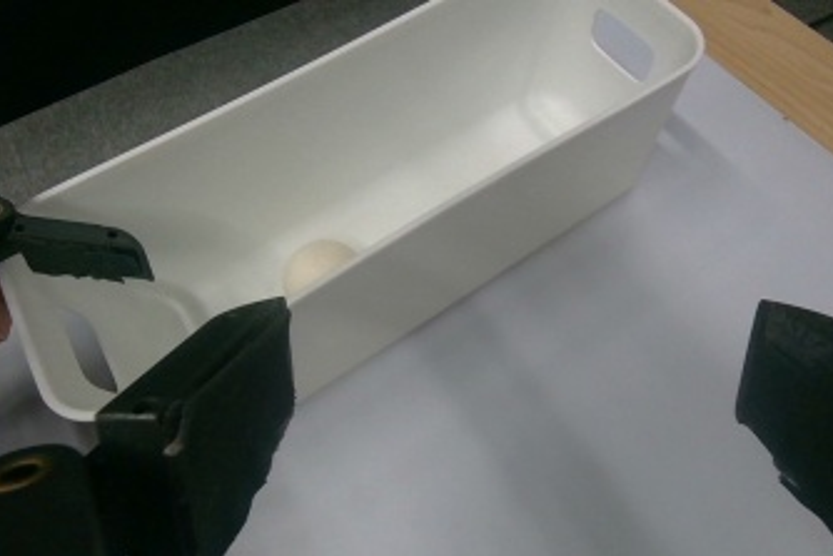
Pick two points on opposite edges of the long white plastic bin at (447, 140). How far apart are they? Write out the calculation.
Actual size ≈ 27.3 cm
Opposite edges: (34, 365), (699, 34)
Size in the image = √((699 − 34)² + (365 − 34)²) = 743 px
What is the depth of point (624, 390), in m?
0.258
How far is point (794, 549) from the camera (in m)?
0.227
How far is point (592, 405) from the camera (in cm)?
25.5
